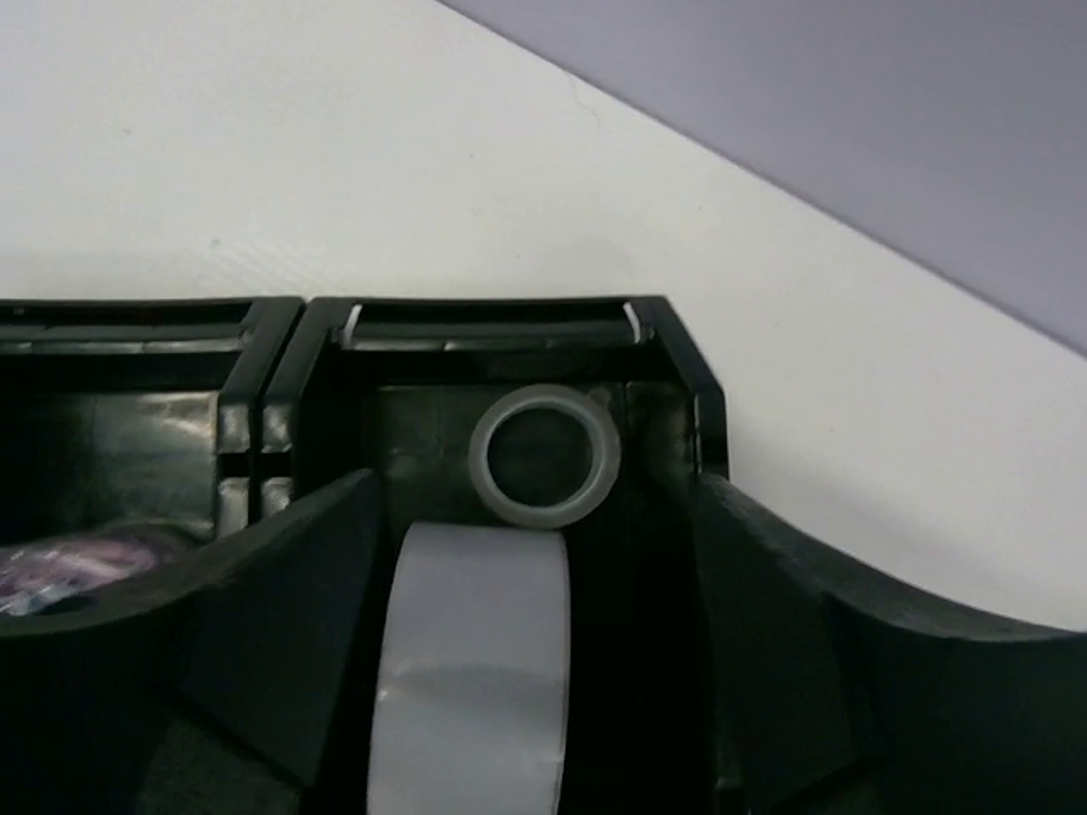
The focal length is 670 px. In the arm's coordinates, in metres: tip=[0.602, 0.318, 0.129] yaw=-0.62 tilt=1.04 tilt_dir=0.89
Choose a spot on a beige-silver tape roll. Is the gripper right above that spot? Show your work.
Beige-silver tape roll: pixel (473, 671)
Where the gripper would land: (516, 499)
Error right in the picture ≈ -0.013 m
Error up in the picture ≈ -0.042 m
Picture right, in the arm's axes = (cos(yaw), sin(yaw)) = (cos(-0.62), sin(-0.62)) = (0.814, -0.581)
Picture up, in the arm's axes = (-sin(yaw), cos(yaw)) = (0.581, 0.814)
Move = error right × picture right + error up × picture up = -0.013 × (0.814, -0.581) + (-0.042) × (0.581, 0.814) = (-0.035, -0.027) m
New position = tip + move = (0.602, 0.318) + (-0.035, -0.027) = (0.567, 0.291) m
Distance to move = √((-0.035)² + (-0.027)²) = 0.044 m
Lined up (within 0.02 m)? 0.044 ≥ 0.02, so no
